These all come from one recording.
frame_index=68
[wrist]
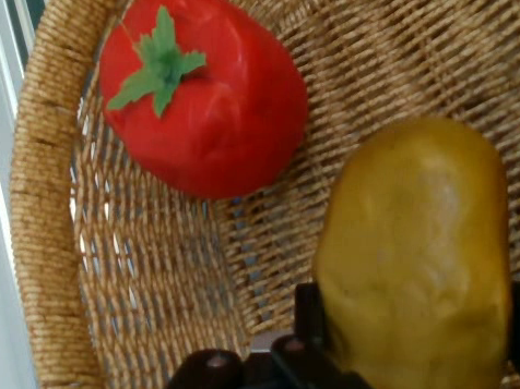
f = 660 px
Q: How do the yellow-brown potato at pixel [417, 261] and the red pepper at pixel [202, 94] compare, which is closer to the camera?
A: The yellow-brown potato is closer.
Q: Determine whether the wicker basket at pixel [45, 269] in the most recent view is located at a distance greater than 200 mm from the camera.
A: yep
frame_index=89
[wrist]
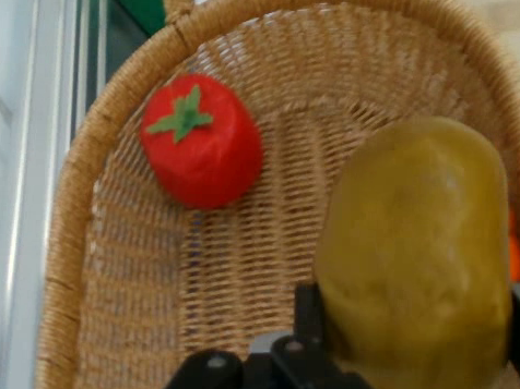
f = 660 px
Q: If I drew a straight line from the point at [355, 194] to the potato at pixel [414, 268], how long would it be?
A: My estimate is 27 mm.
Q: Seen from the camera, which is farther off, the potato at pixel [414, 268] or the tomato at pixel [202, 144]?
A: Farther: the tomato
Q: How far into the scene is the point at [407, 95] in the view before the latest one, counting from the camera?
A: 244 mm, roughly.
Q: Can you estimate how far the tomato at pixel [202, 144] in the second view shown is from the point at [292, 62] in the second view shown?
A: Estimated: 97 mm.
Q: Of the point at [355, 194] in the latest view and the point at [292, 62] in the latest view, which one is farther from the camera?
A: It's the point at [292, 62] in the latest view.
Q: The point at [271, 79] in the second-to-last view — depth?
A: The camera is 225 mm from the point at [271, 79] in the second-to-last view.
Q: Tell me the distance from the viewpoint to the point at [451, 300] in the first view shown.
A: About 155 mm from the camera.
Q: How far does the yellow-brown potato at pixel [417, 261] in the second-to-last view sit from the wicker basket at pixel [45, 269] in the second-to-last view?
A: Around 145 mm.
